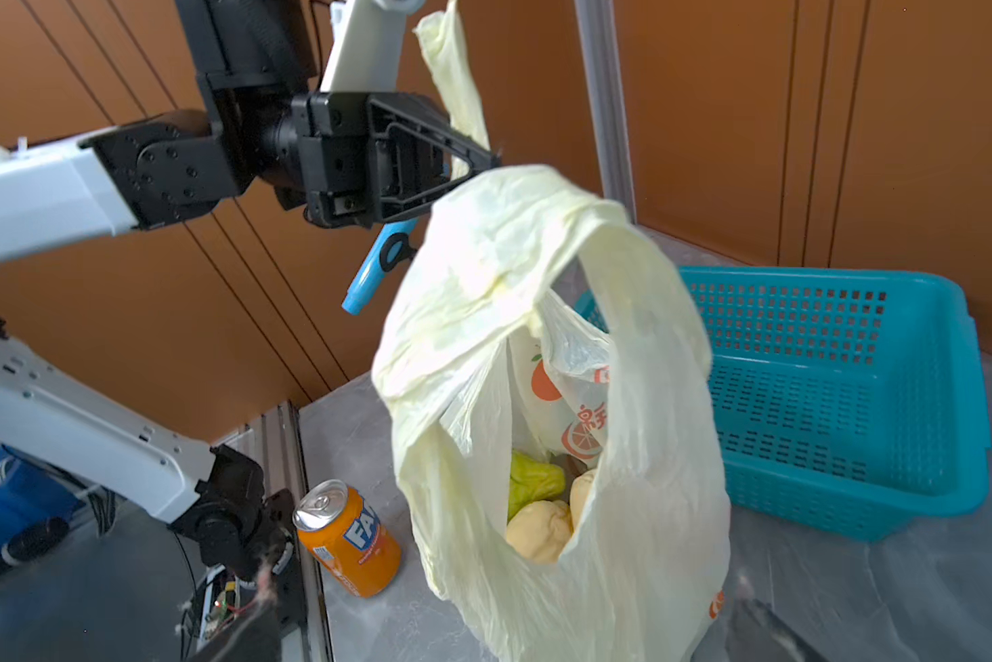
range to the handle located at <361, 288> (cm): 62.8
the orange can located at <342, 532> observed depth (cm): 42.5
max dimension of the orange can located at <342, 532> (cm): 12.2
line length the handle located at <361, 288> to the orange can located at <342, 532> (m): 0.320
